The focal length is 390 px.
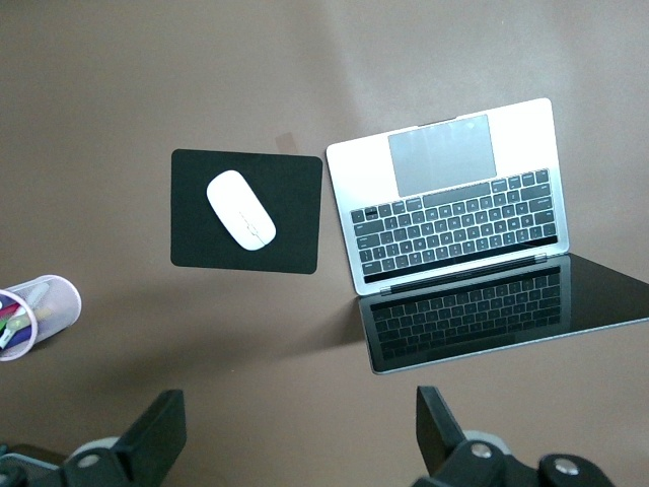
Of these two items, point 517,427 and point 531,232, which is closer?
point 531,232

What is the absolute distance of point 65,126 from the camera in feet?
1.730

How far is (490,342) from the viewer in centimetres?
36.6

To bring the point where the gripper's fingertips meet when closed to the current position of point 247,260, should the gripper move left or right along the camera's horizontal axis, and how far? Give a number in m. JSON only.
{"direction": "left", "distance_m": 0.101}

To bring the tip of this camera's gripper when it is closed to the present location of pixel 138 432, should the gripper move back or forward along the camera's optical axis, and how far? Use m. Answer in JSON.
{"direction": "back", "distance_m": 0.047}

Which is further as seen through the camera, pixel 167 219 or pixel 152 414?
pixel 167 219

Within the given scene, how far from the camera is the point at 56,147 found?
531 millimetres

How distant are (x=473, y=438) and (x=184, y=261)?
0.506 m

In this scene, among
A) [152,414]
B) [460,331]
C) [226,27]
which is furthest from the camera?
[226,27]

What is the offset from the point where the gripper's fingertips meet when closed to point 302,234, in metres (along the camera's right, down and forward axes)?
(-0.024, -0.080, 0.381)

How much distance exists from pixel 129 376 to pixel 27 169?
32.4cm

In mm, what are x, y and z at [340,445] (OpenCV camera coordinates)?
(19, 298, 589)

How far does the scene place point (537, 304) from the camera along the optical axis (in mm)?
417

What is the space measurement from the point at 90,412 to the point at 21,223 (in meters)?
0.294

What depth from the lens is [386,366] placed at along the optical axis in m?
0.365

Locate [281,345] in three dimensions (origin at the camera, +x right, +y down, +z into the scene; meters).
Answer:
(-0.067, 0.141, 0.568)

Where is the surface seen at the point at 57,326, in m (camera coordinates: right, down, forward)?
(-0.366, 0.106, 0.527)

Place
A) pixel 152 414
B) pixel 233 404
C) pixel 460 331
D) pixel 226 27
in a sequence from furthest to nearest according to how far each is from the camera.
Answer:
pixel 233 404 > pixel 226 27 > pixel 460 331 > pixel 152 414

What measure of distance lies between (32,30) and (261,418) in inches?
24.17

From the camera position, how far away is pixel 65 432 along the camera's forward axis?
1.940 ft

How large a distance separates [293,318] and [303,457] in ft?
0.719

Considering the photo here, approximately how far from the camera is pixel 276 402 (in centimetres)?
58.1

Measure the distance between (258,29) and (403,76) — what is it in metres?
0.199

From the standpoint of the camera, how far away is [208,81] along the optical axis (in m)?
0.517

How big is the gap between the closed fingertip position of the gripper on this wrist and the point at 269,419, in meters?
0.469

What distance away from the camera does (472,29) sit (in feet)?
1.657

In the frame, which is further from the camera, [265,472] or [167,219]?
[265,472]
